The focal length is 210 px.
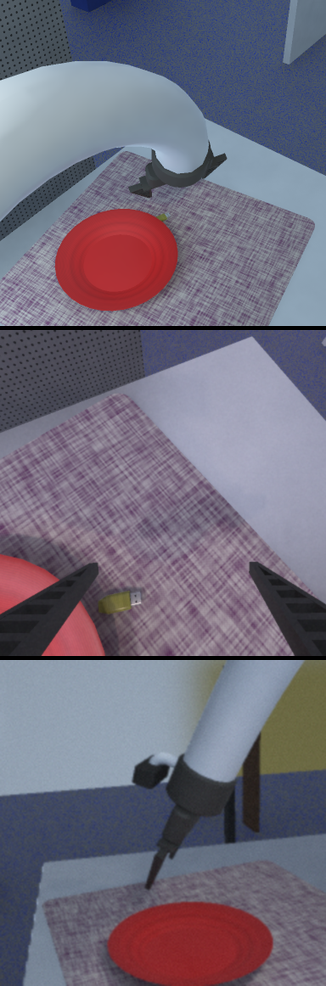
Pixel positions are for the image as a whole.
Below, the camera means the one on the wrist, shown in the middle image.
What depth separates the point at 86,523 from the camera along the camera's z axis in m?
0.162

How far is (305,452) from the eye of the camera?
0.597 ft

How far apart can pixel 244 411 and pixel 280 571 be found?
146 mm

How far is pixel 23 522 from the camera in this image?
0.532ft

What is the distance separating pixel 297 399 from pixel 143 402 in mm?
155

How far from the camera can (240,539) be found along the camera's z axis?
0.157 m

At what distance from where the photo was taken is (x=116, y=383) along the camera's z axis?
0.630 m

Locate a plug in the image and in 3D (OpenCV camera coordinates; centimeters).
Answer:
(119, 602), at (-2.8, 7.2, 14.0)

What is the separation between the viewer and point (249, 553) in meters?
0.154

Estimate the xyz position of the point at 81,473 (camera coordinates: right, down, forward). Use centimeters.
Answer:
(-6.5, -1.5, 17.4)

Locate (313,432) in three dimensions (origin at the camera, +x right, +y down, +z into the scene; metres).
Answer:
(0.145, -0.059, 0.188)

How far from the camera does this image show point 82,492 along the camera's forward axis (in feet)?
0.554

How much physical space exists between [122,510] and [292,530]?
5.41 inches

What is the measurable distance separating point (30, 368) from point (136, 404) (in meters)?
0.441

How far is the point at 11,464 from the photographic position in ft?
0.578
